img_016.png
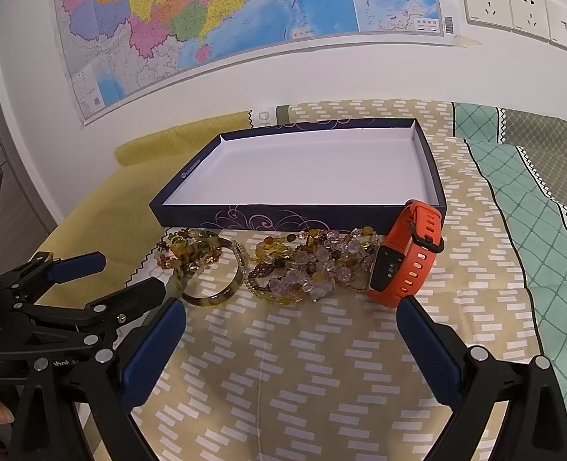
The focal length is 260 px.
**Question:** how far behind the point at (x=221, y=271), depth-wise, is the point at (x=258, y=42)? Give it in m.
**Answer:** 0.140 m

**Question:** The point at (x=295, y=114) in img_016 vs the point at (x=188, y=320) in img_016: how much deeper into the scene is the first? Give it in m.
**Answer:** 0.223 m

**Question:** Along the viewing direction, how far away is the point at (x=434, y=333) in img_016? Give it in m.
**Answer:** 0.076 m

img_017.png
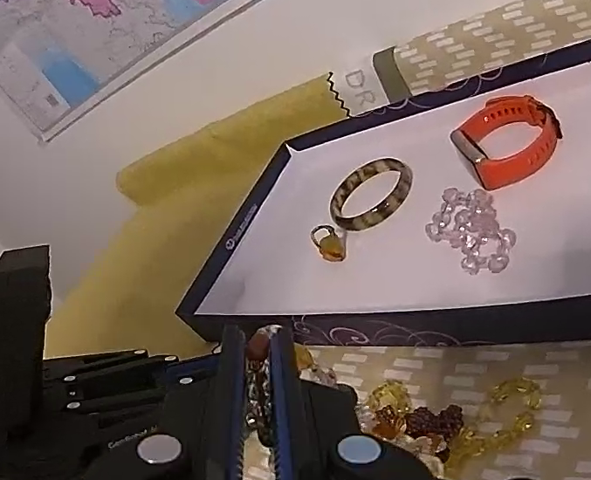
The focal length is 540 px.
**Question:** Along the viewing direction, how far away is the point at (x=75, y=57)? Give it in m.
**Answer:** 0.648 m

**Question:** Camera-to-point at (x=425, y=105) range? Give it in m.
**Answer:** 0.371 m

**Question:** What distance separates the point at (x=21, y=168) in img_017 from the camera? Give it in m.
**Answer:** 0.985 m

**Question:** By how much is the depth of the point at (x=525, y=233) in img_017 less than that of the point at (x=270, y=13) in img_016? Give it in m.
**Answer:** 0.055 m

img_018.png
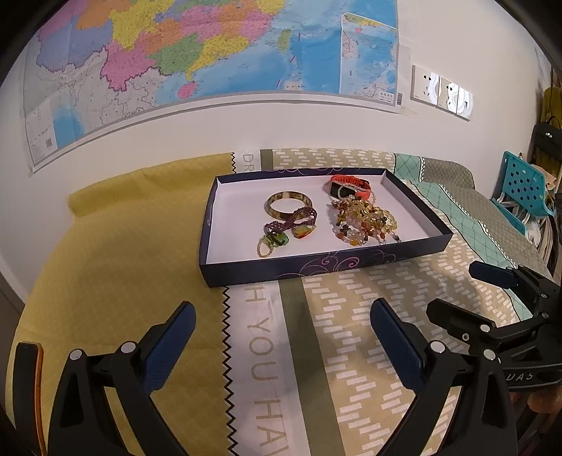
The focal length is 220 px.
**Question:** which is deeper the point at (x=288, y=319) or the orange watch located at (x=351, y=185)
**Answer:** The orange watch located at (x=351, y=185)

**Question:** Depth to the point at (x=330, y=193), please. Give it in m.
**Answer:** 0.318 m

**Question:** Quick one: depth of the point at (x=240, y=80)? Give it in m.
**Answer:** 0.290 m

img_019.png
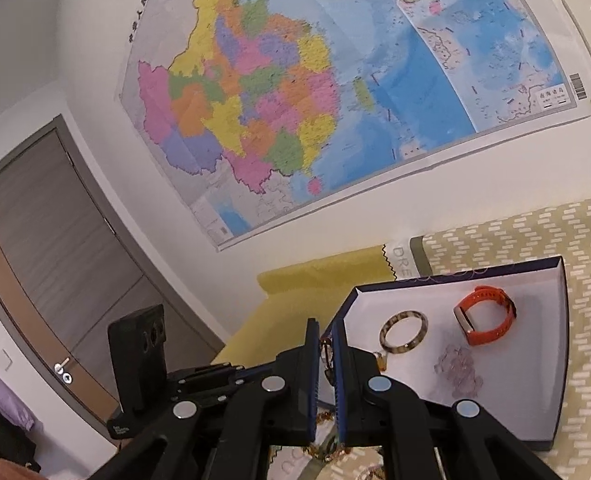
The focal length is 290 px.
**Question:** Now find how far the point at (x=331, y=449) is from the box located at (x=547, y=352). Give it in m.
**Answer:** 0.230 m

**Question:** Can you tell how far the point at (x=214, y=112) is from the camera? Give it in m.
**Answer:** 0.514 m

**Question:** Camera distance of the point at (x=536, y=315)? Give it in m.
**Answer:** 0.196 m

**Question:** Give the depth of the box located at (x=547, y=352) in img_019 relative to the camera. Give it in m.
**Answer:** 0.160 m

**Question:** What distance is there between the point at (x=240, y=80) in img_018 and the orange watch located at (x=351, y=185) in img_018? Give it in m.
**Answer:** 0.264 m

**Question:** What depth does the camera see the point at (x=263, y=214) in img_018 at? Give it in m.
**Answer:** 0.282 m

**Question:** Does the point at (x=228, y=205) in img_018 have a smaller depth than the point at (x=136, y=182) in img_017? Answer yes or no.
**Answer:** Yes

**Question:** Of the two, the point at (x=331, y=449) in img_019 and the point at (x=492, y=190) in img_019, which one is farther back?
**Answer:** The point at (x=492, y=190) in img_019

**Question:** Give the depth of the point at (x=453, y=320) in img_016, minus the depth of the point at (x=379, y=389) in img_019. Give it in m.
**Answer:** 0.065 m

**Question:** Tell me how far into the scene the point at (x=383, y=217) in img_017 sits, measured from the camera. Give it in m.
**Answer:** 0.345 m

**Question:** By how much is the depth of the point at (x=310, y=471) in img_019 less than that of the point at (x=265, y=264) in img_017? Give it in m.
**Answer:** 0.175 m

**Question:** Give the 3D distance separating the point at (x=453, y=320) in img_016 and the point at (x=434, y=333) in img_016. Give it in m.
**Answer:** 0.083 m

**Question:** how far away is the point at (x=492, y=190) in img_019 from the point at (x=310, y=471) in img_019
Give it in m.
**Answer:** 0.391 m

